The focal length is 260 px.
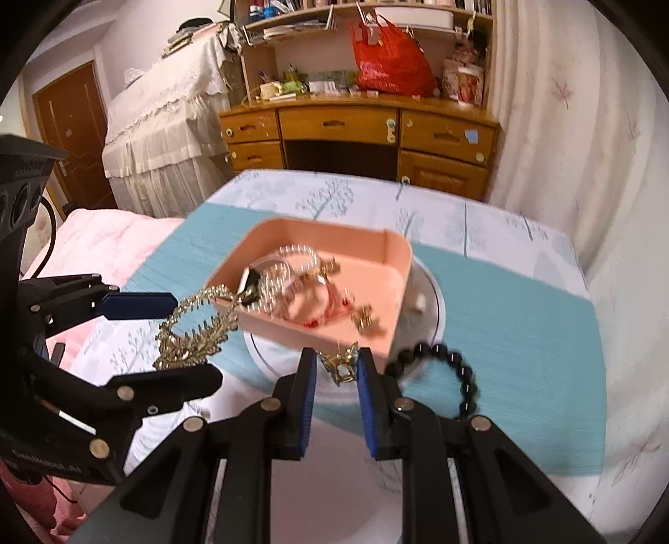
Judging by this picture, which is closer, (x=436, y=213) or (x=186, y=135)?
(x=436, y=213)

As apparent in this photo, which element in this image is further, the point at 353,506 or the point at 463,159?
the point at 463,159

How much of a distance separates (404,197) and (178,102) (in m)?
1.357

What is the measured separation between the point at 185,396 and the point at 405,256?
21.5 centimetres

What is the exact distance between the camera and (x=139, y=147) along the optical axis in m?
1.079

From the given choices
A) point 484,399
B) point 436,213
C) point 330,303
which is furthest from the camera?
point 436,213

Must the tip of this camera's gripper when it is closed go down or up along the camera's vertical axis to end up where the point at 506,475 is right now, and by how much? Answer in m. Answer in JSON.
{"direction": "down", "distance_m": 0.018}

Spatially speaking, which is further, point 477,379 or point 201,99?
point 201,99

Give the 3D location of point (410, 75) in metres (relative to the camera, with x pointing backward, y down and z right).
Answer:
(-0.701, -0.819, 0.289)

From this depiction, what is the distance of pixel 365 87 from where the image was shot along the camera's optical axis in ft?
2.730

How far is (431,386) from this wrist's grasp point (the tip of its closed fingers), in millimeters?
111

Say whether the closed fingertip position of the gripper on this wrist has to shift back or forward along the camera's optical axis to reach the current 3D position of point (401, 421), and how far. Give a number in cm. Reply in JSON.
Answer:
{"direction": "back", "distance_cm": 5.5}

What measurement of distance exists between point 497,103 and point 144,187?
2.057 meters

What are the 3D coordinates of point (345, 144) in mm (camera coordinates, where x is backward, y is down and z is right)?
(-909, -573, 37)

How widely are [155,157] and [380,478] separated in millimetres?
1719

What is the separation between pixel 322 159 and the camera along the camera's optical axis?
1.028m

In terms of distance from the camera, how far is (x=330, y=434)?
0.175 meters

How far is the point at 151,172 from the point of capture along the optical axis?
1.187 metres

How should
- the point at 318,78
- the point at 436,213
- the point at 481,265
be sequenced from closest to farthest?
the point at 481,265 < the point at 436,213 < the point at 318,78

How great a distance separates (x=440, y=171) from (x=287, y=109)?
0.643m

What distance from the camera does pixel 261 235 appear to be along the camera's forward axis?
28.4 centimetres

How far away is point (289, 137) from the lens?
0.930 meters

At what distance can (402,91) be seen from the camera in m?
0.774

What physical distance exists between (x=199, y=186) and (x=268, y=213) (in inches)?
44.23

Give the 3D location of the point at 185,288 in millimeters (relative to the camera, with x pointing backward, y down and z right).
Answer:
(-287, 1, -192)

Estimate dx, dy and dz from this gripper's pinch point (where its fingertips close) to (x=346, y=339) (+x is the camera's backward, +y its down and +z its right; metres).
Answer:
(-0.098, 0.010, 0.008)

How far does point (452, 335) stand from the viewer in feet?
0.726
